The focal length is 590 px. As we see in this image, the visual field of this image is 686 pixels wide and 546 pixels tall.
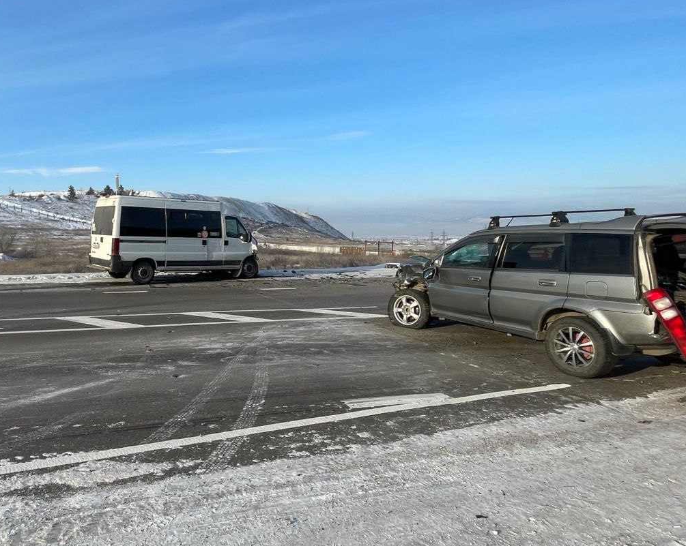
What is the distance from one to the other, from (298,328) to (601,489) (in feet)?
20.5

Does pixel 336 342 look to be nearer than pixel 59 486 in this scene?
No

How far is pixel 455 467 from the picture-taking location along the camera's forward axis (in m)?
3.93

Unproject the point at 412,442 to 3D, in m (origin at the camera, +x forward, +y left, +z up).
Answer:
(4.37, -0.52, -1.26)

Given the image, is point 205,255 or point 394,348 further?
point 205,255

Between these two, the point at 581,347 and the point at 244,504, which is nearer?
the point at 244,504

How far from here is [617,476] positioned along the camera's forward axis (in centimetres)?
386

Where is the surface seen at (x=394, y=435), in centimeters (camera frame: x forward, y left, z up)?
(450, -40, -125)

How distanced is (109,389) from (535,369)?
183 inches

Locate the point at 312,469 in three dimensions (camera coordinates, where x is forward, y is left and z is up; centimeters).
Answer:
(380, 20, -129)

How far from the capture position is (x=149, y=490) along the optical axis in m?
3.44

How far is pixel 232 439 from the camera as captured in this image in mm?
4318

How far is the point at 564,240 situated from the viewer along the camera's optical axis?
680 centimetres

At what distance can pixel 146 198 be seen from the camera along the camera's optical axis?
663 inches

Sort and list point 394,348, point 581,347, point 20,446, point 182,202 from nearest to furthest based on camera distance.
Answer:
point 20,446 < point 581,347 < point 394,348 < point 182,202

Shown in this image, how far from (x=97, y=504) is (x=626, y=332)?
511 cm

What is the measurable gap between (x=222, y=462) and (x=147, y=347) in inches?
170

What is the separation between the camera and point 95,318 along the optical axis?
10.4m

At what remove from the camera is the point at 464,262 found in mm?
8231

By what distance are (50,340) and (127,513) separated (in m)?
5.91

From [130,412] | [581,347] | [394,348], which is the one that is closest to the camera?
[130,412]

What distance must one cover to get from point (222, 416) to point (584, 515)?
282 cm

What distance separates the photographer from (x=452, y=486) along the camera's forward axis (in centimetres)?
365
